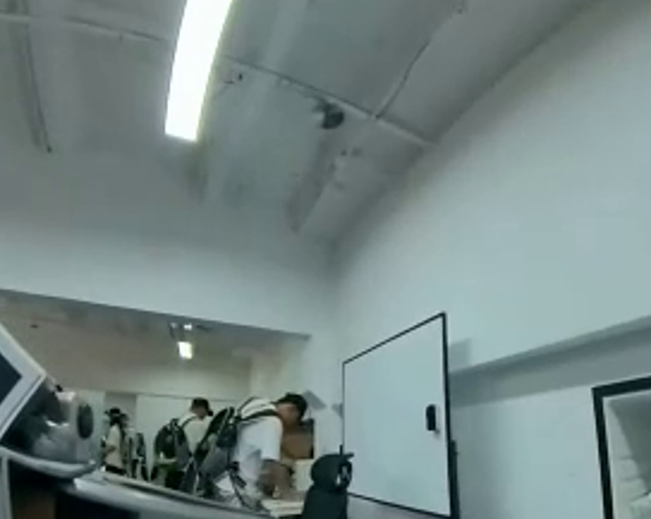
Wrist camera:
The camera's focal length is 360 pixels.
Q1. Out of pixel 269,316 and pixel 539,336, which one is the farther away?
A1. pixel 269,316

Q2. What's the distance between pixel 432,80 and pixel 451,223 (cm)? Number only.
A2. 90

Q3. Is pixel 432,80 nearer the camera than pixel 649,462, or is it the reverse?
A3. pixel 649,462

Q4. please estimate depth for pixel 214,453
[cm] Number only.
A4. 229

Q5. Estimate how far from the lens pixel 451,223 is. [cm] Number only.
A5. 199

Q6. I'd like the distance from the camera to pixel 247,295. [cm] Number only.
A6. 354

